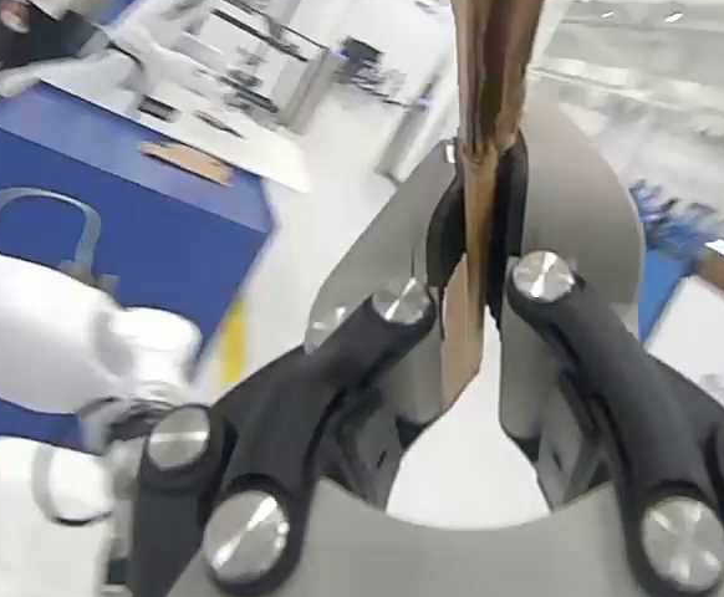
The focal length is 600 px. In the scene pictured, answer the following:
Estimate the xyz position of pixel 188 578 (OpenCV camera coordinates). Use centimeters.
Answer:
(-1.6, 2.6, 6.8)

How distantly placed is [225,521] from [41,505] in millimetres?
774

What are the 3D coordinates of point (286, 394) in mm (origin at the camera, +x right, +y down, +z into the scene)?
(-8, 11, 80)

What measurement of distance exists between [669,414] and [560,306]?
0.019m

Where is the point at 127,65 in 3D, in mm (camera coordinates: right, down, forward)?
(-786, -776, 2009)

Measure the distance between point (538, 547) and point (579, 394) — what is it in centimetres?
2.1

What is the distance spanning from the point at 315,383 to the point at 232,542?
0.068 ft

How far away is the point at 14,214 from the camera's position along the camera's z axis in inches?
51.54

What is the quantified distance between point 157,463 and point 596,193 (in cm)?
7.5

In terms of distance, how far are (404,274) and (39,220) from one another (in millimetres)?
1408

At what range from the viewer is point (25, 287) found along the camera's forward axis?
1.766 feet

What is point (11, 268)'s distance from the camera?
54.6 cm

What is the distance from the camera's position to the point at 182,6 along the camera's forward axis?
1984 mm

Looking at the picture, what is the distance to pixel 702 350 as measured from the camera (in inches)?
138.67

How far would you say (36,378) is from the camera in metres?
0.537

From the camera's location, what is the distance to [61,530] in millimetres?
737

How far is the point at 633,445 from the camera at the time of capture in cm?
6.9

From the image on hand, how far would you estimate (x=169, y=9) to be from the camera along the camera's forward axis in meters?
1.971
